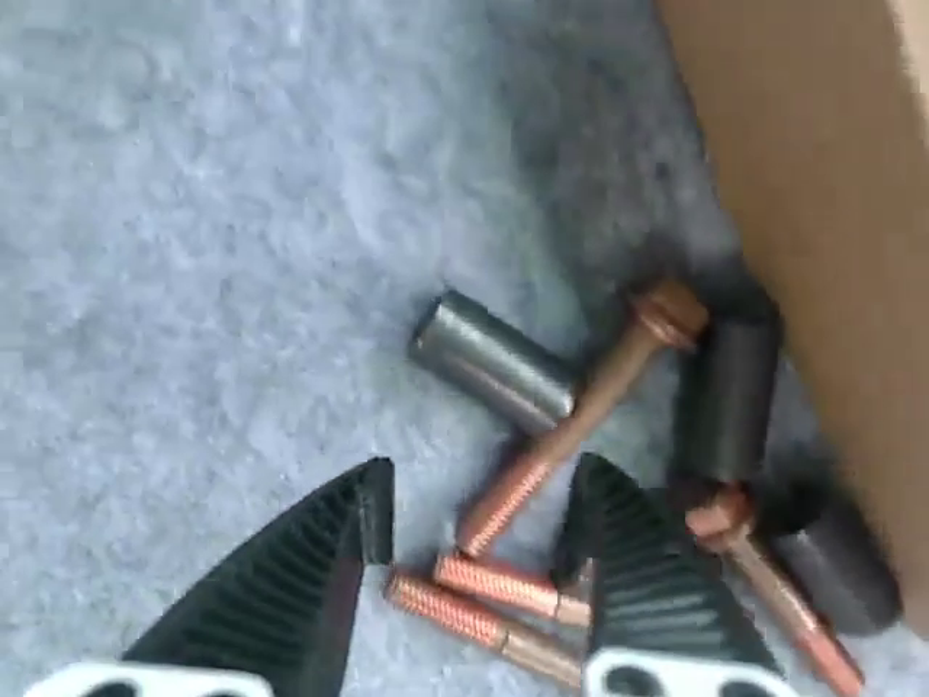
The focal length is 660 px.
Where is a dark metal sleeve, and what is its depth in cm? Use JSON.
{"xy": [466, 344], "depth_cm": 14.8}
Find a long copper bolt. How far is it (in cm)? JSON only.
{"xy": [672, 315], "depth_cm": 15.0}
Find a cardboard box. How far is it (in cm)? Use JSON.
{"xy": [820, 180], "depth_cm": 10.6}
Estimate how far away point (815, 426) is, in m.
0.164
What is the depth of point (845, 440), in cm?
14.9
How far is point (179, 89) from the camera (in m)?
0.144
